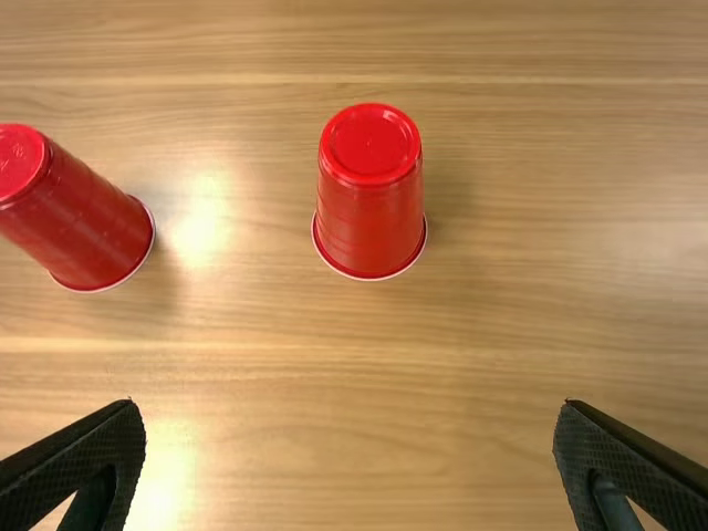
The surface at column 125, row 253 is 18 mm above the table.
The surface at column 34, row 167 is 114 mm above the table.
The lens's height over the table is 328 mm.
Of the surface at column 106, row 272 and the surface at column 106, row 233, the surface at column 106, row 272 is lower.
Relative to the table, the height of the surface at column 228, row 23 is 0 mm.
